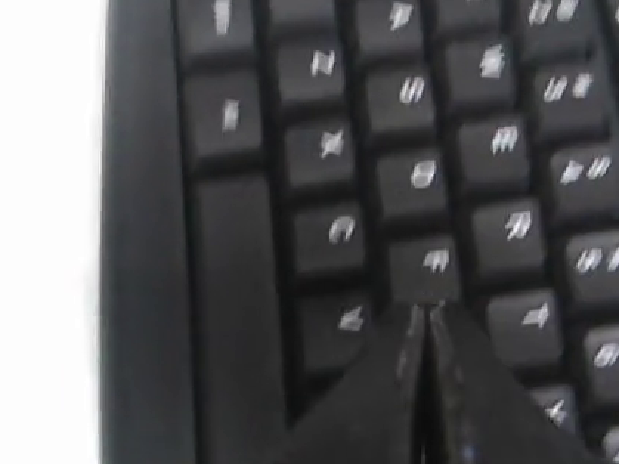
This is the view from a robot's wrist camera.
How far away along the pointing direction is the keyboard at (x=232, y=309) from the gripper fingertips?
3.0 cm.
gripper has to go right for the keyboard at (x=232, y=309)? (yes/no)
No.
